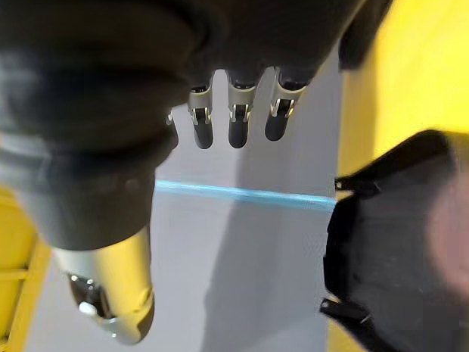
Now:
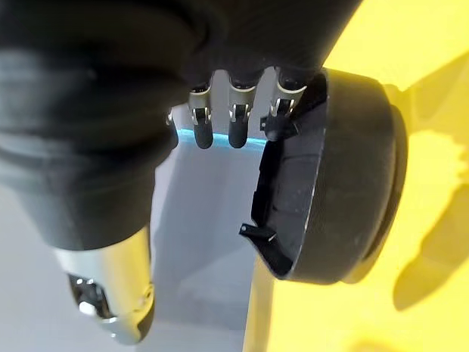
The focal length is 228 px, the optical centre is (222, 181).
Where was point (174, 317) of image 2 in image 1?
out of view
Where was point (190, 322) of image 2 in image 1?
out of view
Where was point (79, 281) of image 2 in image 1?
on the gripper
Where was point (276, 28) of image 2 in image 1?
on the gripper
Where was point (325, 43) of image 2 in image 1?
on the gripper
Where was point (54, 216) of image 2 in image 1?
on the gripper
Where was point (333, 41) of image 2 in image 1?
on the gripper
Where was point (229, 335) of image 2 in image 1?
out of view
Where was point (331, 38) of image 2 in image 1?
on the gripper
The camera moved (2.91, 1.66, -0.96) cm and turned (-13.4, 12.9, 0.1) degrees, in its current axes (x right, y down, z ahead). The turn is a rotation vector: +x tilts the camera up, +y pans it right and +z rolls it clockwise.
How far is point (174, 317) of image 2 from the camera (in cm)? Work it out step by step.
Same point in image 1: out of view, so can't triangulate
Depth by eye: about 76.2 cm
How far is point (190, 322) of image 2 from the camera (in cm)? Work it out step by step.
Same point in image 1: out of view, so can't triangulate
Depth by eye: about 75.9 cm
